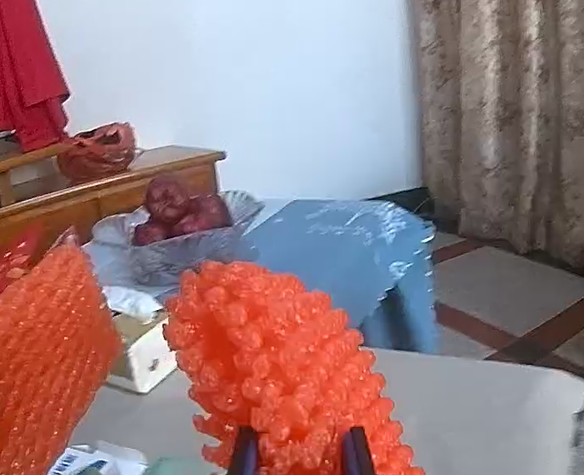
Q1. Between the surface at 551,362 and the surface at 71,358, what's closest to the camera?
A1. The surface at 71,358

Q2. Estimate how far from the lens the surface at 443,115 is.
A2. Around 7.6 feet

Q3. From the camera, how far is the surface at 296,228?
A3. Around 3.0 feet

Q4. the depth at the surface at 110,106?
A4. Around 5.7 feet

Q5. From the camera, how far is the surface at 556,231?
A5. Around 6.2 feet

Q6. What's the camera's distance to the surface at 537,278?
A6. Around 5.9 feet

